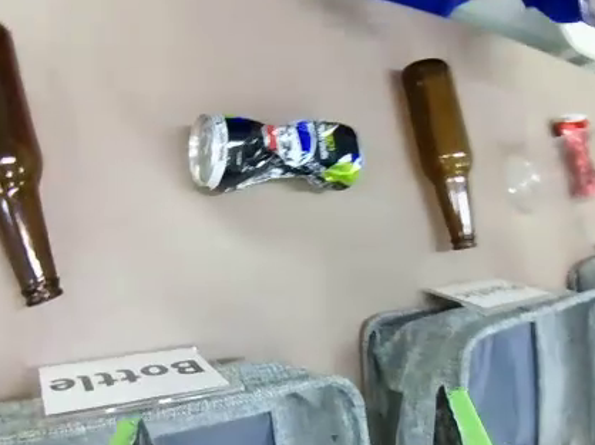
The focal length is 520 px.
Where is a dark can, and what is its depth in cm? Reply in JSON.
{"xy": [272, 154], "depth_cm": 37.0}
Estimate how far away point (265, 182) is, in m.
0.419
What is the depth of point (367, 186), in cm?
47.0
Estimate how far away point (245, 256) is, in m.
0.402
